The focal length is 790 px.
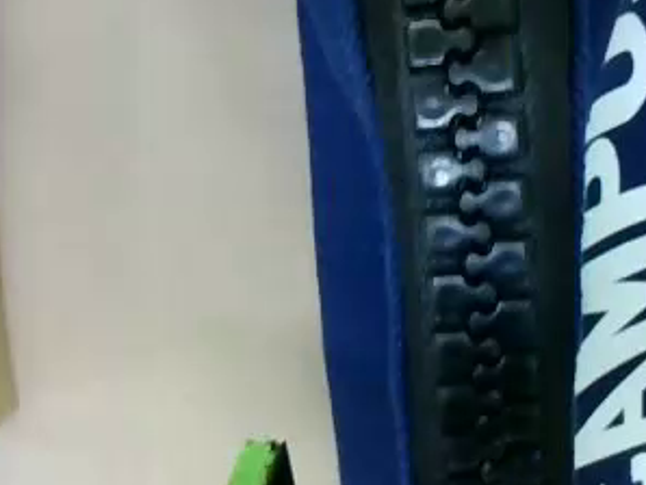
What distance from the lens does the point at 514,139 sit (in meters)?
0.095

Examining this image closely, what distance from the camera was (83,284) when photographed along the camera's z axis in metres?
0.233

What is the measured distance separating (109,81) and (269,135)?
0.049 m

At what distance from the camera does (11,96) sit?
8.60 inches

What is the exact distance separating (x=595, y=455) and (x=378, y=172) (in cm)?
9.9

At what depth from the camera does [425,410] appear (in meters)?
0.107

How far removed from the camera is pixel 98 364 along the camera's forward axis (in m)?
0.241

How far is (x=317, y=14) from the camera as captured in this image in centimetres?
10.7

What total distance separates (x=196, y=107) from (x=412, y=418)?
0.394 feet

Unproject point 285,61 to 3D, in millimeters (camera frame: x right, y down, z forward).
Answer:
(-10, -44, 192)

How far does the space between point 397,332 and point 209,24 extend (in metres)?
0.117

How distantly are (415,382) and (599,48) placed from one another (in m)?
0.053

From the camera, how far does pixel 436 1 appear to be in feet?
0.307

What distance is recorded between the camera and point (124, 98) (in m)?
0.208

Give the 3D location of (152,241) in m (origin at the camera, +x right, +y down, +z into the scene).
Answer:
(-0.048, 0.000, 0.220)

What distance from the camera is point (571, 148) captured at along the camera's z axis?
0.315ft

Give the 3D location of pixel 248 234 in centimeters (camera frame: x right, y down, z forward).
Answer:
(-2.0, -0.2, 21.1)
